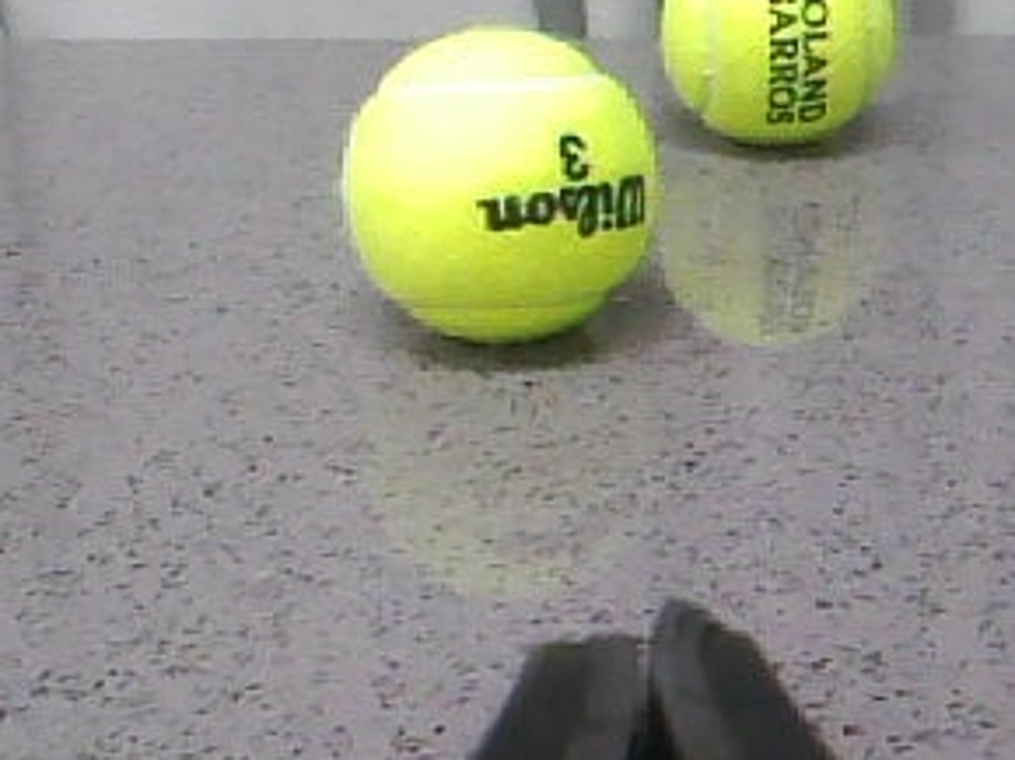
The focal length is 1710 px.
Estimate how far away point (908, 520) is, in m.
0.311
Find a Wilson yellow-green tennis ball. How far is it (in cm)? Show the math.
Position in the image: (502, 173)
Edges: (500, 29), (500, 341)
Apparent size = 341 - 29 = 312 px
True size ≈ 6.6 cm
Depth = focal length · true size / apparent size = 1710 · 6.6 / 312 = 36.2 cm
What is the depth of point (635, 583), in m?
0.292
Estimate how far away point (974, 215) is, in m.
0.460
